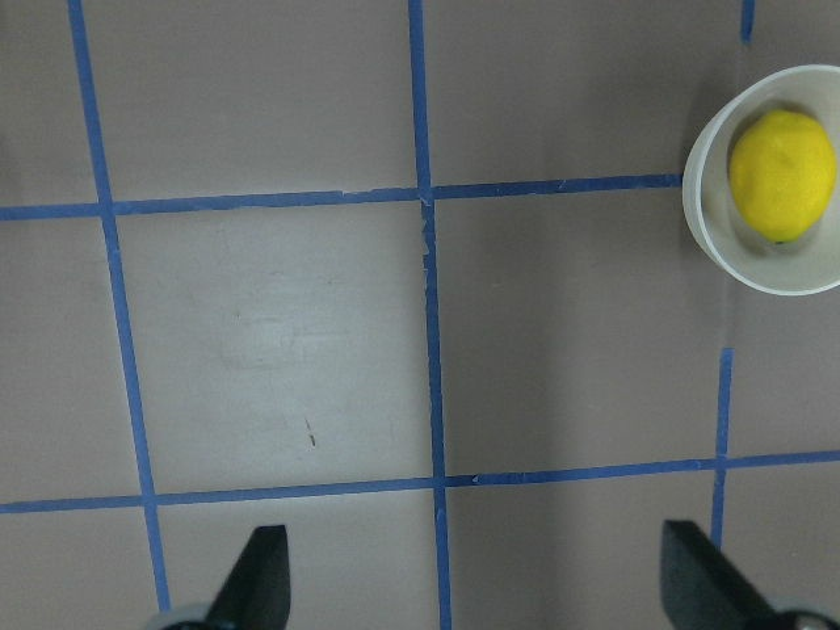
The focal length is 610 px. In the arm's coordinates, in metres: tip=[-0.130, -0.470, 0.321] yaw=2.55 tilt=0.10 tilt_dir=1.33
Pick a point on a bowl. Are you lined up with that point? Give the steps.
Bowl: at (801, 268)
Spot straight below the gripper: (424, 306)
Error right in the image ≈ 0.274 m
Error up in the image ≈ 0.033 m
Image right, in the arm's axes = (cos(yaw), sin(yaw)) = (cos(2.55), sin(2.55)) = (-0.830, 0.558)
Image up, in the arm's axes = (-sin(yaw), cos(yaw)) = (-0.558, -0.830)
Move = error right × image right + error up × image up = 0.274 × (-0.830, 0.558) + 0.033 × (-0.558, -0.830) = (-0.246, 0.126) m
Target = tip + move = (-0.130, -0.470) + (-0.246, 0.126) = (-0.376, -0.344) m
Length of the move = √((-0.246)² + 0.126²) = 0.276 m
Lined up (within 0.02 m)? 0.276 ≥ 0.02, so no
